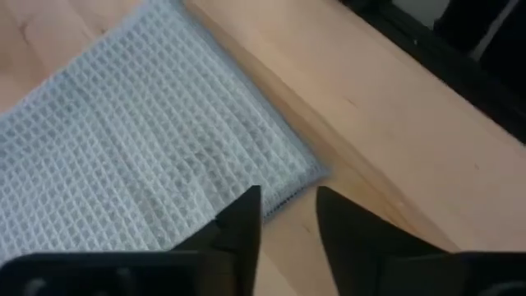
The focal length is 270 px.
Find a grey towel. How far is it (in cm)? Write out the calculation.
Pixel: (145, 136)
Edges: (26, 253), (246, 78)
Span in pixels = sqrt((246 - 26)^2 + (253 - 78)^2) = 281 px
True span ≈ 18.3 cm
Depth = focal length * true span / span in pixels = 270 * 18.3 / 281 = 17.6 cm
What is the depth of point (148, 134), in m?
0.18
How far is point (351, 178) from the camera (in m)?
0.15
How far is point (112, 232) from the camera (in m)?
0.17
